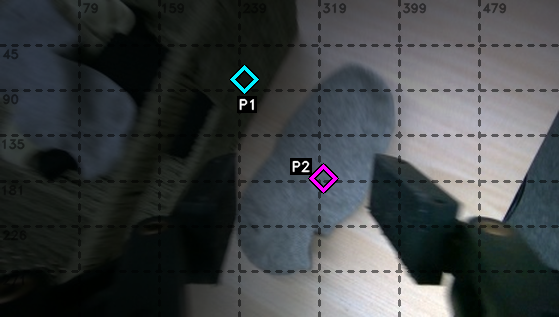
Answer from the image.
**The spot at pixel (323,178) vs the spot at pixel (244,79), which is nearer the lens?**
The spot at pixel (244,79)

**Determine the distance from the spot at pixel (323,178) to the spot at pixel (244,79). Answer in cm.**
8.6cm

